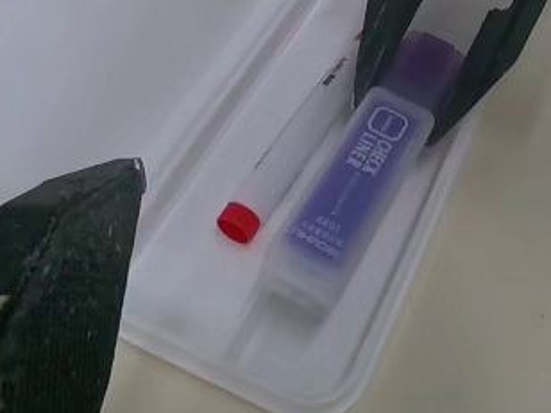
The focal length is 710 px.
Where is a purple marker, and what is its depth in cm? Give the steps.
Location: (319, 247)
Edges: (334, 152), (396, 188)
Span in pixels = √((396 - 334)² + (188 - 152)²) = 72 px
Actual span ≈ 2.3 cm
Depth = focal length × actual span / span in pixels = 710 × 2.3 / 72 = 22.7 cm
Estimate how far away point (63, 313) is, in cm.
7.1
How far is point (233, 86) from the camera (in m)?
0.269
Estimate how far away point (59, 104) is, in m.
0.208
